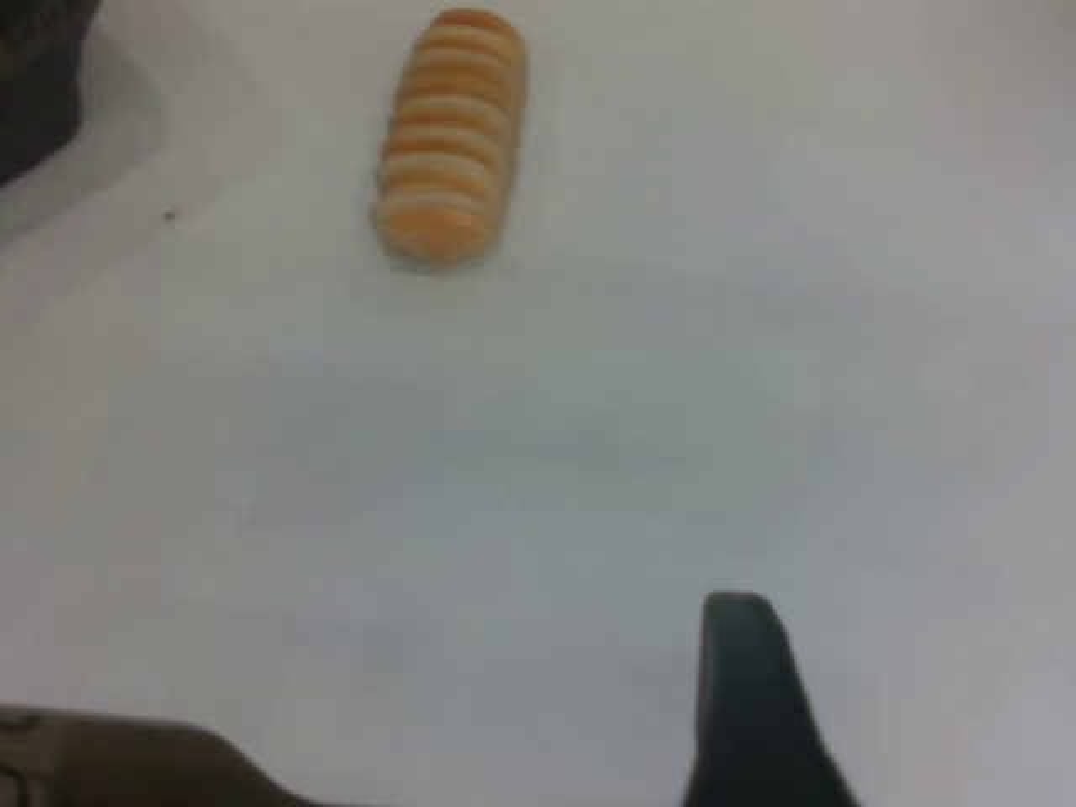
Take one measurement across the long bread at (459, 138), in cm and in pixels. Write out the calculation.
Real span ≈ 6.3 cm
Endpoints: (390, 123), (516, 151)
Span in pixels = √((516 − 390)² + (151 − 123)²) = 129 px
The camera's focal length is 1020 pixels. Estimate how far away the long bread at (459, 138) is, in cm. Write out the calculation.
Depth = focal length × real span / span in pixels = 1020 × 6.3 / 129 = 49.8 cm
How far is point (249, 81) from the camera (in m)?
0.557
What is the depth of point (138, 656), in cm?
41.9
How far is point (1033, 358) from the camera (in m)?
0.485
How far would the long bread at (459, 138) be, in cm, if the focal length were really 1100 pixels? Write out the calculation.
Depth = focal length × real span / span in pixels = 1100 × 6.3 / 129 = 53.7 cm
